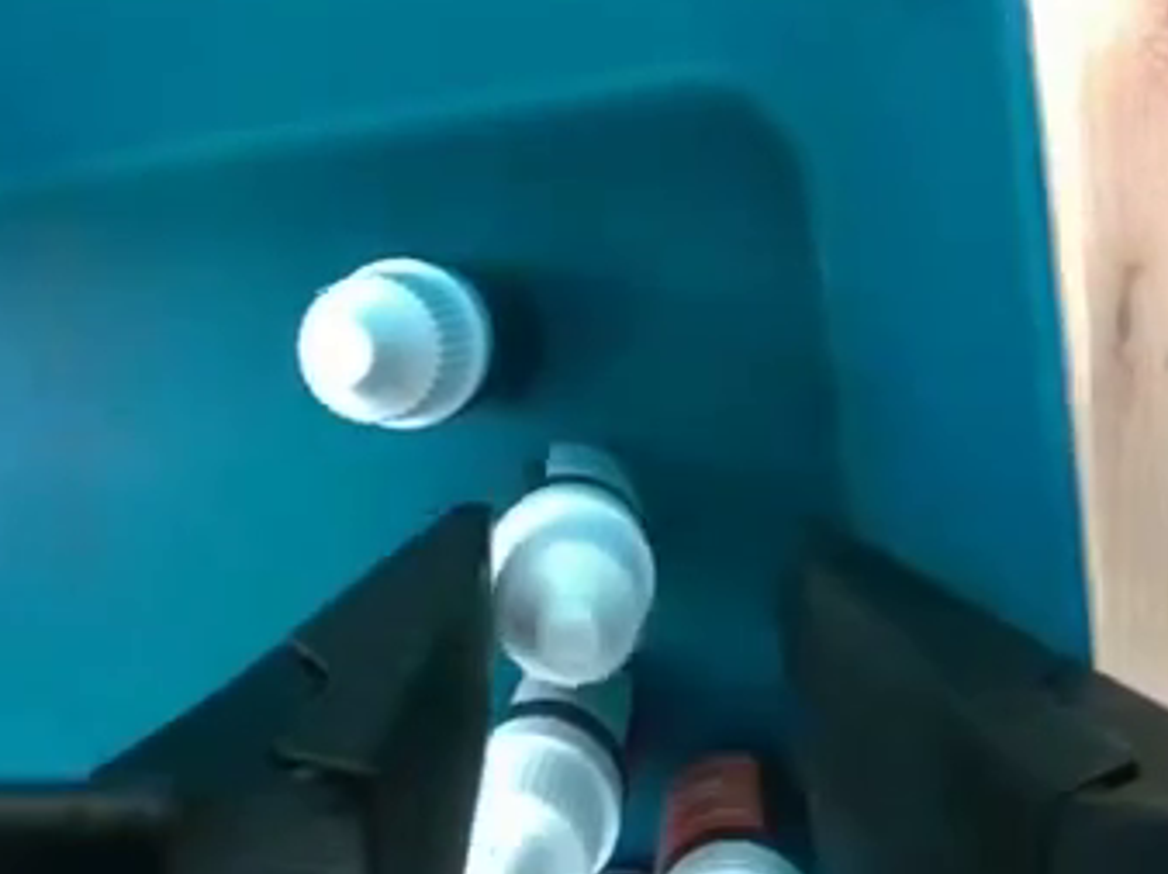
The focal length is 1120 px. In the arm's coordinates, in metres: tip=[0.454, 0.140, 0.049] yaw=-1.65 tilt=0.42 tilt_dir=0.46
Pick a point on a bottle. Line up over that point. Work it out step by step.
Bottle: pixel (554, 782)
Spot straight below the gripper: (662, 570)
Error right in the image ≈ -0.010 m
Error up in the image ≈ -0.021 m
Image right, in the arm's axes = (cos(yaw), sin(yaw)) = (cos(-1.65), sin(-1.65)) = (-0.079, -0.997)
Image up, in the arm's axes = (-sin(yaw), cos(yaw)) = (0.997, -0.079)
Move = error right × image right + error up × image up = -0.010 × (-0.079, -0.997) + (-0.021) × (0.997, -0.079) = (-0.020, 0.012) m
Goal = tip + move = (0.454, 0.140) + (-0.020, 0.012) = (0.434, 0.152) m
Distance to move = √((-0.020)² + 0.012²) = 0.023 m
Lined up before the move (within 0.02 m)? 0.023 ≥ 0.02, so no
